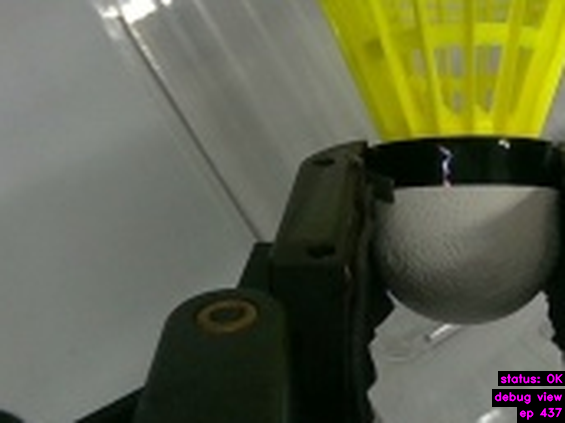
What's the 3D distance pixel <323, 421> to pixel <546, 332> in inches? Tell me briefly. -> About 5 inches.
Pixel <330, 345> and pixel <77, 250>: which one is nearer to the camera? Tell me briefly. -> Pixel <330, 345>.
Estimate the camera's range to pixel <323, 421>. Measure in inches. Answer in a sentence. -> That's 3 inches.
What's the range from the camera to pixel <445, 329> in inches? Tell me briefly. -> Close to 7 inches.
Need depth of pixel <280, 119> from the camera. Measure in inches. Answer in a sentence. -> It's about 7 inches away.
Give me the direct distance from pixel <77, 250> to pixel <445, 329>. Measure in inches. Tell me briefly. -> Somewhere around 4 inches.
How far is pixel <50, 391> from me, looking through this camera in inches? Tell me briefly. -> Close to 7 inches.
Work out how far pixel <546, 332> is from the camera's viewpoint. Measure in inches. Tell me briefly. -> About 7 inches.
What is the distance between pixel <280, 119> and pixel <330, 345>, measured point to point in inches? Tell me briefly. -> approx 4 inches
